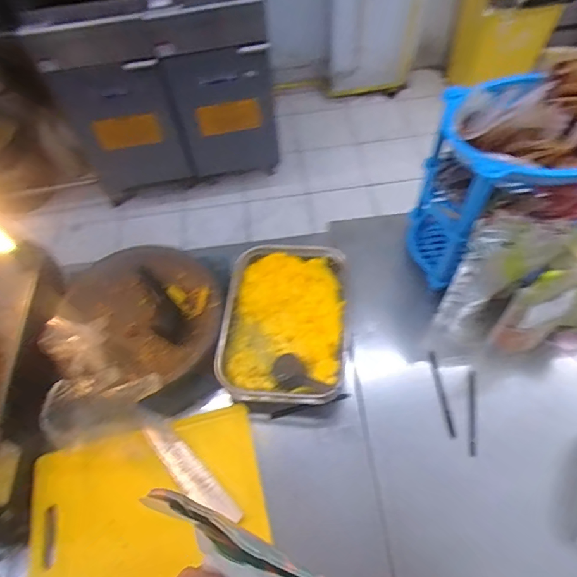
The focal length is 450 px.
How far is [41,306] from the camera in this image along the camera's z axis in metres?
0.766

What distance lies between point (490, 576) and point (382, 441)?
220 millimetres

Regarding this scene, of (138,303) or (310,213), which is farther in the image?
(310,213)

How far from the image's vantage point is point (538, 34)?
1.839 metres

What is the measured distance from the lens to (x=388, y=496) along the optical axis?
0.669 meters

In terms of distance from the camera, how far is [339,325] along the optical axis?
759mm

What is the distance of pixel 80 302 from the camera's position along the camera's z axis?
78.8 centimetres

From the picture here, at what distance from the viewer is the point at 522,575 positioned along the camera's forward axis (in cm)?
61.0

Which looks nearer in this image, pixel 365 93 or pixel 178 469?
pixel 178 469

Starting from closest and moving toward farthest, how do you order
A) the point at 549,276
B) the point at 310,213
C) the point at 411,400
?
1. the point at 549,276
2. the point at 411,400
3. the point at 310,213

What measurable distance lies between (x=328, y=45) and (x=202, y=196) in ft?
3.138

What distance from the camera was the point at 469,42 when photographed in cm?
200.8

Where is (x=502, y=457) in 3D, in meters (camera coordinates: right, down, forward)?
(0.328, 0.259, 0.688)

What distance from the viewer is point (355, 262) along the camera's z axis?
3.124 feet

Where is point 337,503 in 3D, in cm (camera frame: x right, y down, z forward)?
(7.2, 31.6, 66.0)

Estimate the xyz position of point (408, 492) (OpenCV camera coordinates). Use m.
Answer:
(0.179, 0.305, 0.671)

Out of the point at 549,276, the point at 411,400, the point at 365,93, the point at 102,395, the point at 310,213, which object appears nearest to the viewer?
the point at 549,276

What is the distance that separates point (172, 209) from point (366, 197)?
0.856 m

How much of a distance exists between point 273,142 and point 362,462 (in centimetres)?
157.2

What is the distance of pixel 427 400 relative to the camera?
74.5cm

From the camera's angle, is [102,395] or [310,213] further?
[310,213]

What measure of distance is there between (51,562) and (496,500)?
0.642 m

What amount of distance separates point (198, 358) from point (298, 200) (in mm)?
1426
